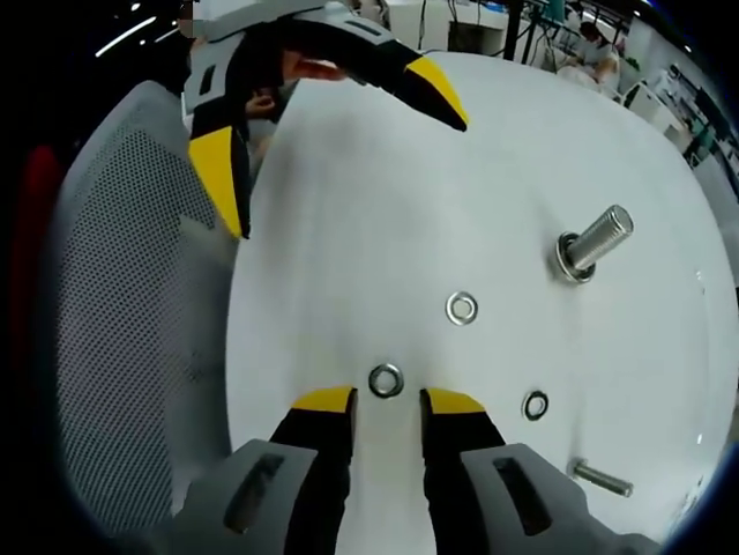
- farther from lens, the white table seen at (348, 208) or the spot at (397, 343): white table seen at (348, 208)
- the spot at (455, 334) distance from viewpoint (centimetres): 13.1
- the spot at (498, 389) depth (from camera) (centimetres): 11.7
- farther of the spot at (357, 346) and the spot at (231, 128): spot at (357, 346)
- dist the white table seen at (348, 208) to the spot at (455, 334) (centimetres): 10.9
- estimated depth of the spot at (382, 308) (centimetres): 14.0
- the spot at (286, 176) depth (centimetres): 18.6
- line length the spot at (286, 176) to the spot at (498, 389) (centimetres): 22.1
